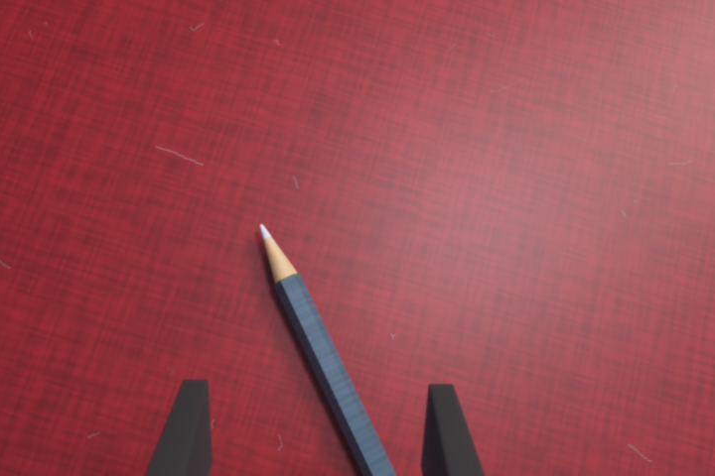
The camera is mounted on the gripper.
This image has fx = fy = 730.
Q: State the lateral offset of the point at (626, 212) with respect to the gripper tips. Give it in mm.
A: Right 97 mm
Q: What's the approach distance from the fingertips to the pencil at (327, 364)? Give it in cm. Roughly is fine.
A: 5 cm
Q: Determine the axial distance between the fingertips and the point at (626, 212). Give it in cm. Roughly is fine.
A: 9 cm
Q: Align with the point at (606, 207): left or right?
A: Right
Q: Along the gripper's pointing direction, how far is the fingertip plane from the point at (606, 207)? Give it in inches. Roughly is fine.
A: 4 in
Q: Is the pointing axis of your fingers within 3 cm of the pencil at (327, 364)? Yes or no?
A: Yes
